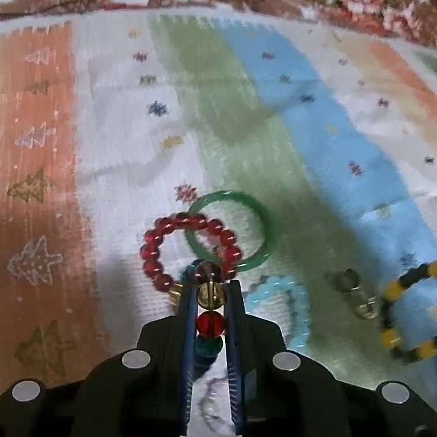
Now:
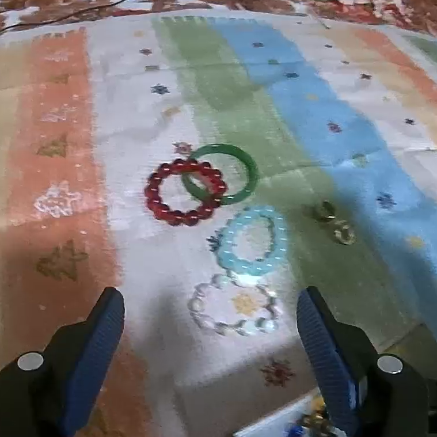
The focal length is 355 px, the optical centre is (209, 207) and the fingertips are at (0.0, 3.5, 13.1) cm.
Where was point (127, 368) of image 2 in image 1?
out of view
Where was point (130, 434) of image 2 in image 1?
out of view
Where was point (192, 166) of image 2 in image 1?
[198, 222]
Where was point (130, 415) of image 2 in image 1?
out of view
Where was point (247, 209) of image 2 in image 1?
[263, 280]
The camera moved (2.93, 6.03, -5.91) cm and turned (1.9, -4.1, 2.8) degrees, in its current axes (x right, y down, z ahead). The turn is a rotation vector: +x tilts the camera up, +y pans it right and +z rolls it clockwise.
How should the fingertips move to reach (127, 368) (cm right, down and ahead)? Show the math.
Match in image 1: out of view, so can't triangulate
Estimated depth ≈ 21.3 cm
Right of the camera ≈ -5.4 cm
Down from the camera ≈ 10.6 cm
From the fingertips = (right, down, depth) - fingertips = (-5.4, 10.6, 21.3) - (0.0, 3.5, 13.1) = (-5.4, 7.1, 8.2) cm
Between the fingers? no
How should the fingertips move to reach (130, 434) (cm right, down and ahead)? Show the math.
Match in image 1: out of view, so can't triangulate
Estimated depth ≈ 18.3 cm
Right of the camera ≈ -4.9 cm
Down from the camera ≈ 14.0 cm
From the fingertips = (right, down, depth) - fingertips = (-4.9, 14.0, 18.3) - (0.0, 3.5, 13.1) = (-4.9, 10.5, 5.2) cm
Between the fingers? no
